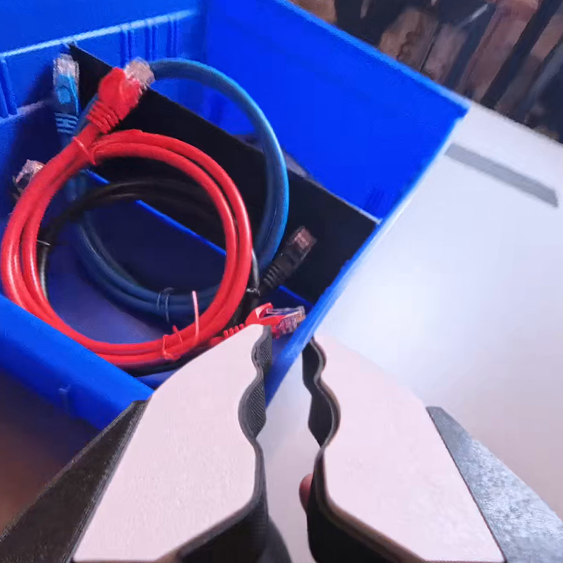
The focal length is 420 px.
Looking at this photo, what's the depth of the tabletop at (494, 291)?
36.0 cm
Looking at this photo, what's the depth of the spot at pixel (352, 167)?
35.2 cm
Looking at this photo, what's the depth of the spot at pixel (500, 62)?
195.7 cm
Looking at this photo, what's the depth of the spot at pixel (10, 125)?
24.4 cm
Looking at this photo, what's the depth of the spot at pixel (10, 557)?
5.8 cm
